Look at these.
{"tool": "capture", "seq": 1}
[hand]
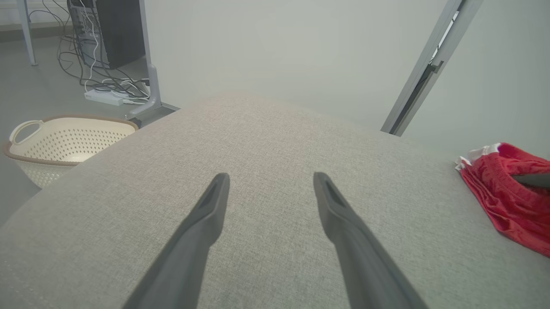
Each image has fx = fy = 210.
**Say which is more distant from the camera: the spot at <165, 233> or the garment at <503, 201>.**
Between the spot at <165, 233> and the garment at <503, 201>, the more distant from the lens is the garment at <503, 201>.

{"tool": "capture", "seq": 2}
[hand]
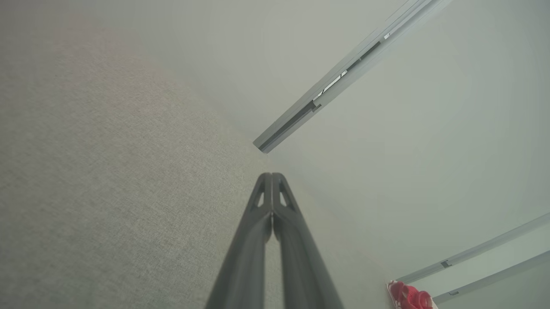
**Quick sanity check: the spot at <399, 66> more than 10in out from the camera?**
yes

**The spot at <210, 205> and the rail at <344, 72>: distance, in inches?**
The rail at <344, 72> lies at a distance from the spot at <210, 205> of about 24in.

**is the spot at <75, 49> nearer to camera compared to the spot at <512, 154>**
yes

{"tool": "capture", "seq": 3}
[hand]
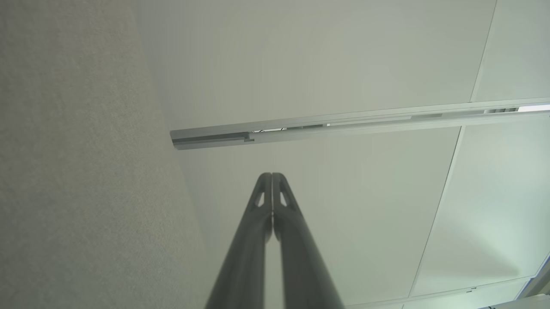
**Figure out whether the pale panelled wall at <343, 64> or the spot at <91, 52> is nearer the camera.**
Between the spot at <91, 52> and the pale panelled wall at <343, 64>, the one that comes first in depth is the spot at <91, 52>.

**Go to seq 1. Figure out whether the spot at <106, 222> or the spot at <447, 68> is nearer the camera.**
Checking the spot at <447, 68> against the spot at <106, 222>, the one with less depth is the spot at <106, 222>.

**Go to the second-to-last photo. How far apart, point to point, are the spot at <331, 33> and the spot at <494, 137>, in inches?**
Taking depth into account, the spot at <331, 33> and the spot at <494, 137> are 27in apart.

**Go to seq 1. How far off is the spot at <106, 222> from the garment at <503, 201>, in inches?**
The distance from the garment at <503, 201> to the spot at <106, 222> is 17in.

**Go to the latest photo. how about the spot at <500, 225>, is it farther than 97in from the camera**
no

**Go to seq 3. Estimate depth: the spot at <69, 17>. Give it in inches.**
The spot at <69, 17> sits 7in from the camera.

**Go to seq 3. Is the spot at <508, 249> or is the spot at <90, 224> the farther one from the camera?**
Between the spot at <508, 249> and the spot at <90, 224>, the one lying at greater depth is the spot at <508, 249>.

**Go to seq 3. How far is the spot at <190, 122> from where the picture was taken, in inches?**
Looking through the camera, the spot at <190, 122> is about 26in away.

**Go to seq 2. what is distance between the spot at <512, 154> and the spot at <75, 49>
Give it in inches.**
The spot at <512, 154> and the spot at <75, 49> are 48in apart.

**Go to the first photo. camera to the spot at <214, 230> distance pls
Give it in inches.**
The spot at <214, 230> appears at a camera distance of 3in.

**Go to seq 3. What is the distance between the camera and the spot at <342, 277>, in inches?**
The camera depth at the spot at <342, 277> is 42in.

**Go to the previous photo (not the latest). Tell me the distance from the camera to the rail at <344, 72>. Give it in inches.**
From the lens, the rail at <344, 72> is about 26in away.

